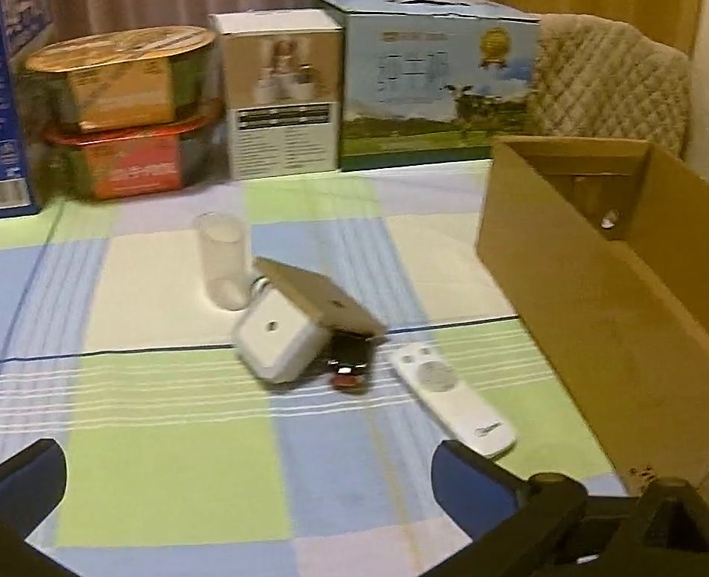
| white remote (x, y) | 453,398 |
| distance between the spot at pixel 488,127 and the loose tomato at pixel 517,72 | Not visible. |
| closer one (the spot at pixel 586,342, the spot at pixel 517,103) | The spot at pixel 586,342. |
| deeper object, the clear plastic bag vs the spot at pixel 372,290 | Can't see any clear plastic bag. |
